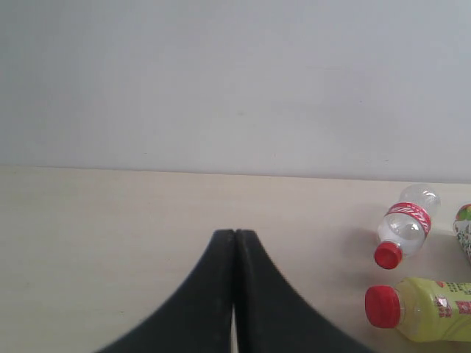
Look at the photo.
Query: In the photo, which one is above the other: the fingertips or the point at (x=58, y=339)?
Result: The fingertips
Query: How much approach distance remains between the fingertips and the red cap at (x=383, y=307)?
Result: 19.4 cm
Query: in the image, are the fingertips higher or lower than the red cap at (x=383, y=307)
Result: Higher
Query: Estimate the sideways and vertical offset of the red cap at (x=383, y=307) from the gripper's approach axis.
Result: Right by 14.9 cm, then down by 19.8 cm
